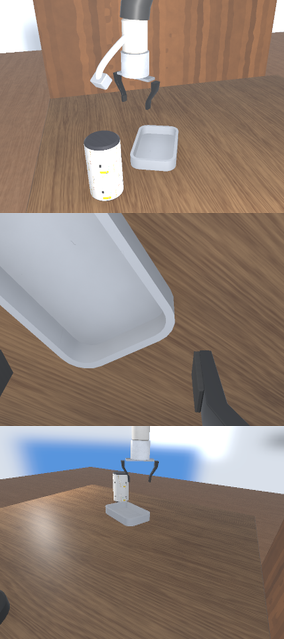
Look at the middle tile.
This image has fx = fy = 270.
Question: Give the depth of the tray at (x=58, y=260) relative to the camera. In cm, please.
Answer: Estimated at 20.1 centimetres.

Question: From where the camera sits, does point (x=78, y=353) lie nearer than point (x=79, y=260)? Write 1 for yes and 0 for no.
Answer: 0

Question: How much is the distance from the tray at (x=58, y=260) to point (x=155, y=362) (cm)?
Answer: The distance is about 12.6 centimetres.

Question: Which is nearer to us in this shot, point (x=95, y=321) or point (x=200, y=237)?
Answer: Looks like point (x=200, y=237).

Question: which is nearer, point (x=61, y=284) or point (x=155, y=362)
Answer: The nearer one is point (x=61, y=284).

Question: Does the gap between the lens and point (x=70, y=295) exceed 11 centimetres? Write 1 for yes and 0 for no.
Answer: 1

